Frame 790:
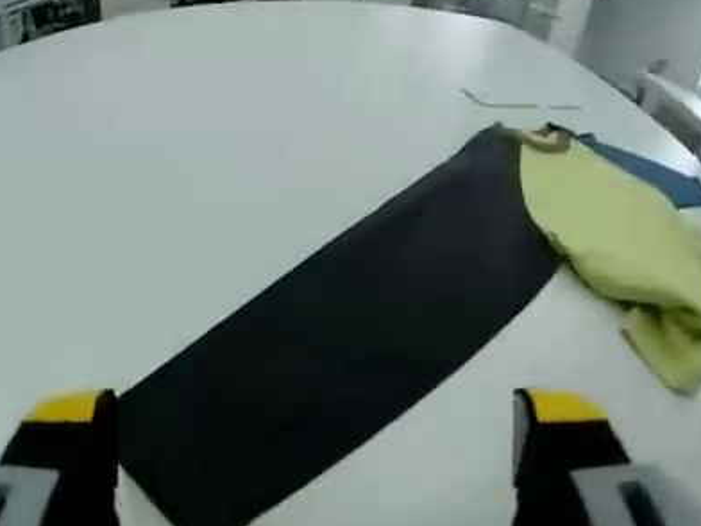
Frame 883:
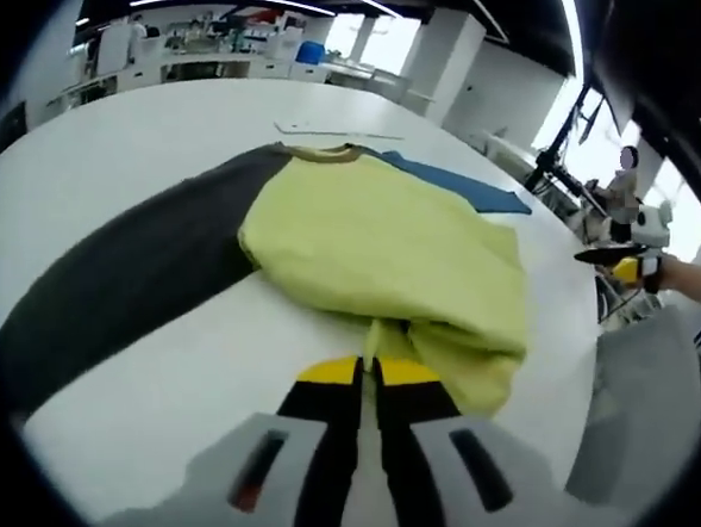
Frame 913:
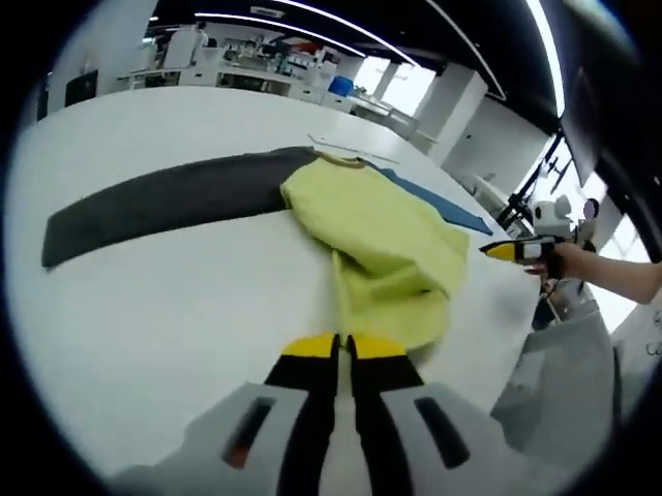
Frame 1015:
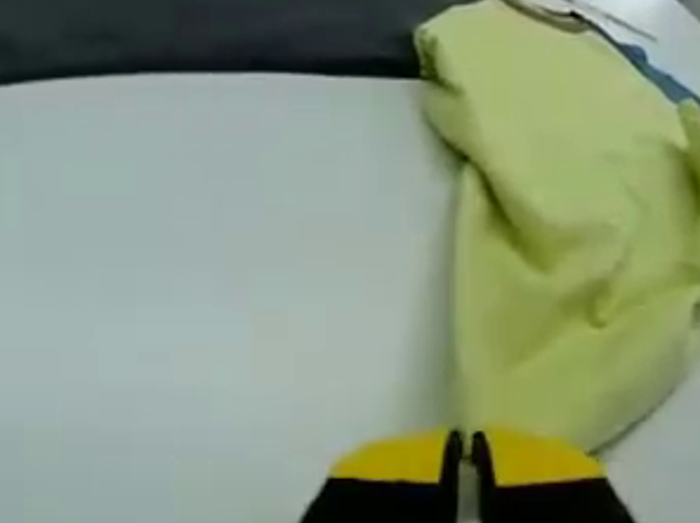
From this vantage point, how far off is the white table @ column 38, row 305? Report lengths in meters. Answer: 0.135m
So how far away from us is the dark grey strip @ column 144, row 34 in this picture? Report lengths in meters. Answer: 0.220m
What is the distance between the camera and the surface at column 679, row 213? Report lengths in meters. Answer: 0.245m
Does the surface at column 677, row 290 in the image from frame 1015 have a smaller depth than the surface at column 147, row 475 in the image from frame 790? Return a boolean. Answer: False
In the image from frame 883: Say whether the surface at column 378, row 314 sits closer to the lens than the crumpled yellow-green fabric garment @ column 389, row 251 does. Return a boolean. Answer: True
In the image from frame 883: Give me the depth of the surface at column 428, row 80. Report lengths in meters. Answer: 3.252m
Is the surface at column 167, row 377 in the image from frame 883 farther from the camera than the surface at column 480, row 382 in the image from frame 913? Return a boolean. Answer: False
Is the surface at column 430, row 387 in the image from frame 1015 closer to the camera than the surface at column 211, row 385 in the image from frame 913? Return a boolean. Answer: False
